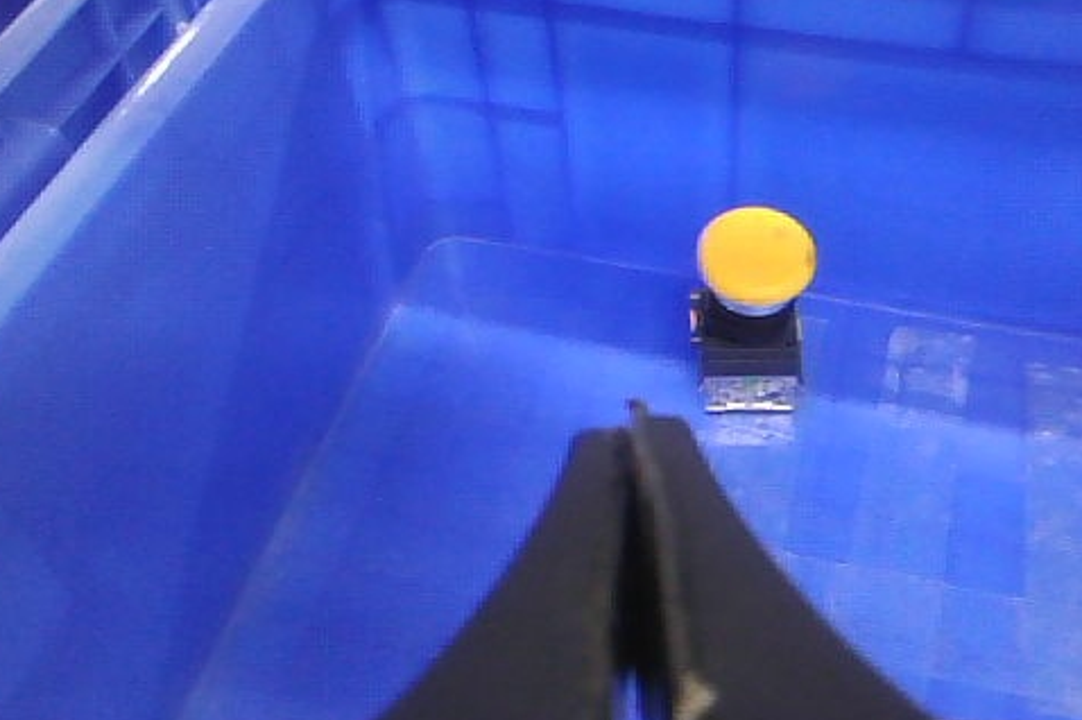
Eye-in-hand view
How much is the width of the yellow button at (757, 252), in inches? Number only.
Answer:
1.4
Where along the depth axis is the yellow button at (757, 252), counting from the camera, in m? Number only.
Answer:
0.343
